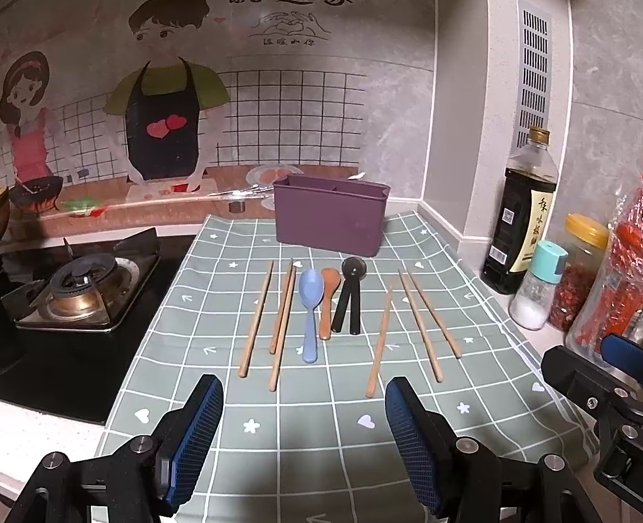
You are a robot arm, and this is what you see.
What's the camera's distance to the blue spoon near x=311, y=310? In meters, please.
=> approximately 0.386 meters
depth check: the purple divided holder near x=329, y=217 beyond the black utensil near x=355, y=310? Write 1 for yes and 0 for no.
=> 1
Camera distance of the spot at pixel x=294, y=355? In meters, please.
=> approximately 0.322 meters
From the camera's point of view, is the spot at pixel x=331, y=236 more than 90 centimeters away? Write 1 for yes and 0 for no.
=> 0
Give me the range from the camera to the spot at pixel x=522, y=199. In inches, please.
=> approximately 15.5 inches
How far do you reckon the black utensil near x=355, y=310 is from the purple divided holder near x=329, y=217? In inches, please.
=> approximately 7.3 inches
